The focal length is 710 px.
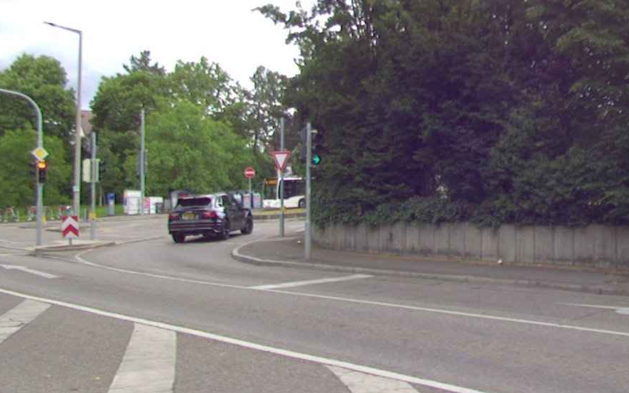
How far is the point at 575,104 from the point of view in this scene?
13.9m

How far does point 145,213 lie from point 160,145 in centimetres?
665

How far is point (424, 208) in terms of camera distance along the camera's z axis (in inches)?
679

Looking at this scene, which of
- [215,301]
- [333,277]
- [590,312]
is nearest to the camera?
[590,312]

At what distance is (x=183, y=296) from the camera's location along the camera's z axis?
11910 mm

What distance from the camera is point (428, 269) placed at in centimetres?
1431

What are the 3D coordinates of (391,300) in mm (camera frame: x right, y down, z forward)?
(1179, 1511, 10609)

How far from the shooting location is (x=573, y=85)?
14.5m

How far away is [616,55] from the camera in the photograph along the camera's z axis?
41.2 feet

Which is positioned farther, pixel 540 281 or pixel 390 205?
pixel 390 205

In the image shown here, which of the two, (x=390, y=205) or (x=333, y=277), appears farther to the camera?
(x=390, y=205)

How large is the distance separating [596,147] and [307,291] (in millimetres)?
6520

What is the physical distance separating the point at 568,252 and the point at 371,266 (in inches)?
167

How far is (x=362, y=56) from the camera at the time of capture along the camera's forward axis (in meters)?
19.0

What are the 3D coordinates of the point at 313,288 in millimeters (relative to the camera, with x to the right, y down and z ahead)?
(33, 1577, 12691)

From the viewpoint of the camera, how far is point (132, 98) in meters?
82.6

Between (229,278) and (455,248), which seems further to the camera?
(455,248)

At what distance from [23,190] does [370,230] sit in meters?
51.3

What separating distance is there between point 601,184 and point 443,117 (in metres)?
4.54

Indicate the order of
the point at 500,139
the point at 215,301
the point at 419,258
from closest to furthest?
the point at 215,301
the point at 500,139
the point at 419,258

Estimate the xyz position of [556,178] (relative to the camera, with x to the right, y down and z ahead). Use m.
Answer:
(4.95, -0.36, 13.94)

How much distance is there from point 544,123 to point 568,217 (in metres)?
2.00

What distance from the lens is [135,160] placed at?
6718cm
